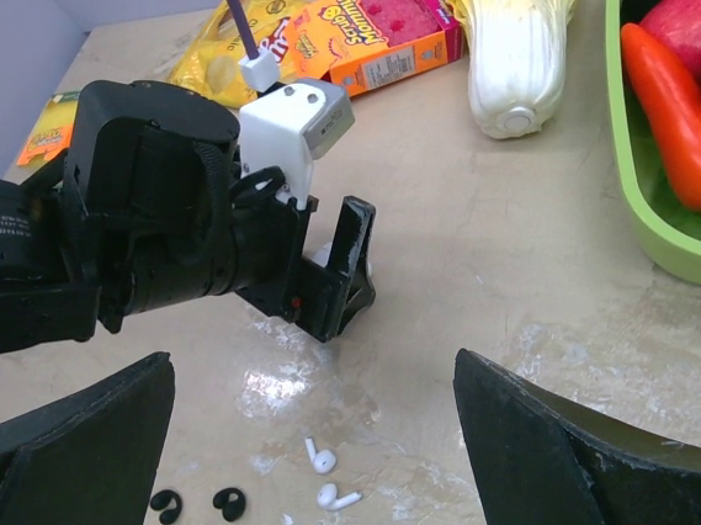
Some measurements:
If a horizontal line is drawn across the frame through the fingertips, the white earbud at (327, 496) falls below it.
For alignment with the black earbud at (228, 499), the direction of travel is left.
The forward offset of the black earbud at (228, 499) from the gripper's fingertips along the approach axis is 0.043 m.
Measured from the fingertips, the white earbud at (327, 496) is 0.236 m away.
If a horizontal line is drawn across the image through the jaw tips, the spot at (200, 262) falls above it.
